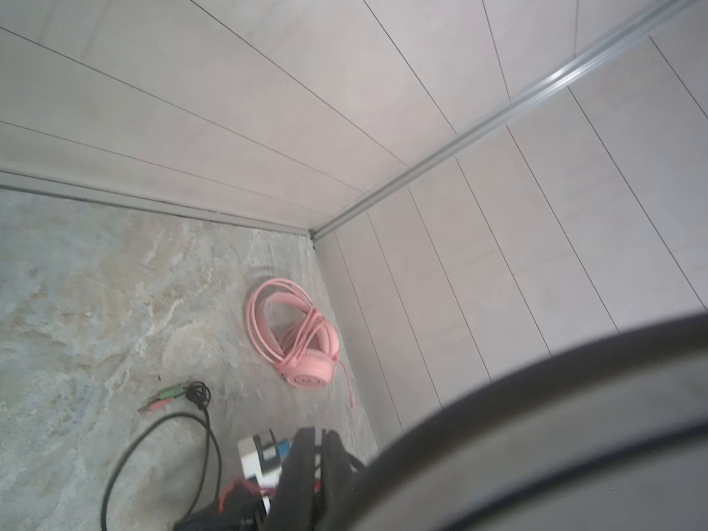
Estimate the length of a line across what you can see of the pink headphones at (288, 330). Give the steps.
Actual size ≈ 24.1 cm
Edge pixels: (256, 289), (330, 382)
Size in pixels = √((330 − 256)² + (382 − 289)²) = 119 px
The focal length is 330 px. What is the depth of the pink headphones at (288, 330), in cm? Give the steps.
Distance from the camera = focal length × actual size / size in pixels = 330 × 24.1 / 119 = 66.8 cm
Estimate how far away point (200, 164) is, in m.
0.598
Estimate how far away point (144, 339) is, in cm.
49.9
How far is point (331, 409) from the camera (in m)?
0.755
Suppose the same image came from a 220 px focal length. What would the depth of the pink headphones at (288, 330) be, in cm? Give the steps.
Distance from the camera = focal length × actual size / size in pixels = 220 × 24.1 / 119 = 44.6 cm
